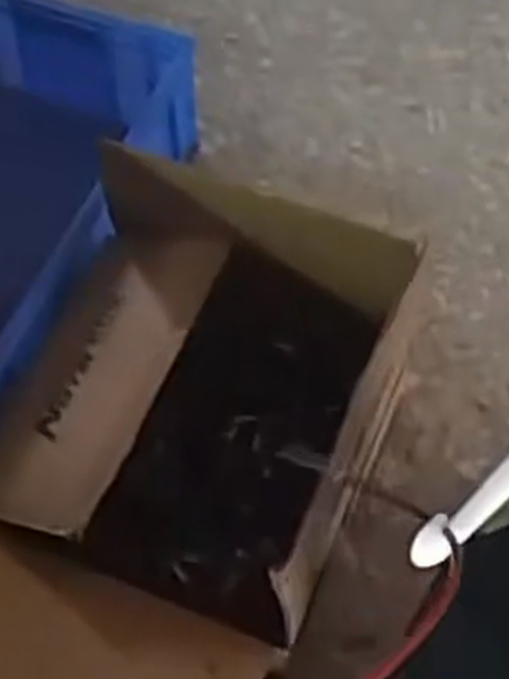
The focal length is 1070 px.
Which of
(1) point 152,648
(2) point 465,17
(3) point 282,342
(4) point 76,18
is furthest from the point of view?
(2) point 465,17

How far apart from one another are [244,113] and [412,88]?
0.662 ft

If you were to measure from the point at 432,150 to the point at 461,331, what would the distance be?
0.238 meters

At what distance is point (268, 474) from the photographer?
3.196 ft

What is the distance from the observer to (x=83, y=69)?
46.79 inches

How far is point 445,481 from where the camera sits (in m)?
1.065

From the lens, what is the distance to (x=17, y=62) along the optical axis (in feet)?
3.982

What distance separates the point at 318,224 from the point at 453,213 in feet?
1.152

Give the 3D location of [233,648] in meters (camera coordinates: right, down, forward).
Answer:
(-0.016, 0.232, 0.818)

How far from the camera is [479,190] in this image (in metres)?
1.203

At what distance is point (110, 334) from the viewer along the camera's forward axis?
0.937 meters

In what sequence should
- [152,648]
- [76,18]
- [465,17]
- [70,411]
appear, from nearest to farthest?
[152,648]
[70,411]
[76,18]
[465,17]

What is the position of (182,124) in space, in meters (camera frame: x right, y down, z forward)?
(-0.083, -0.246, 1.214)

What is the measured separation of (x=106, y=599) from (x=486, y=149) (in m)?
0.686

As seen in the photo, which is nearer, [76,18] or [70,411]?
[70,411]

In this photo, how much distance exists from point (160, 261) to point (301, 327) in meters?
0.157

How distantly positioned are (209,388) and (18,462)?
18.7cm

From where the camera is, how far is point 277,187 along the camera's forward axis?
49.26 inches

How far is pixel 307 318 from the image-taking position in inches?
40.04

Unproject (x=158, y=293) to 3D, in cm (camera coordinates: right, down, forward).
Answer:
(-8.4, -4.0, 93.4)

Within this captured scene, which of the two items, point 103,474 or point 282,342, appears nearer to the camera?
point 103,474

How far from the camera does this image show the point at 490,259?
3.842 feet

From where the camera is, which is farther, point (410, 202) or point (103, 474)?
point (410, 202)
